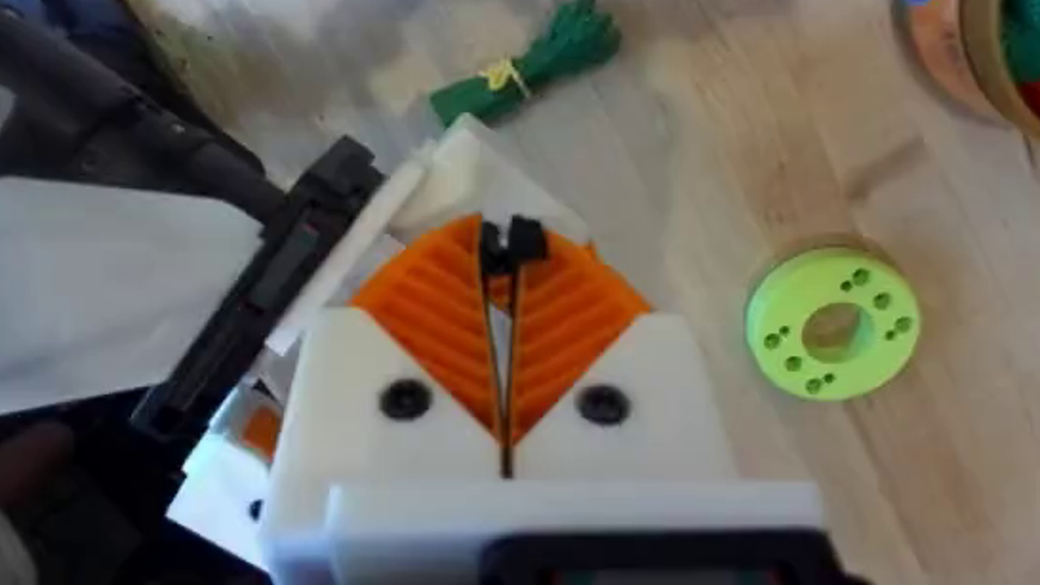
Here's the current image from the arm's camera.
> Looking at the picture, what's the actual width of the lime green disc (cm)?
Around 8.8 centimeters.
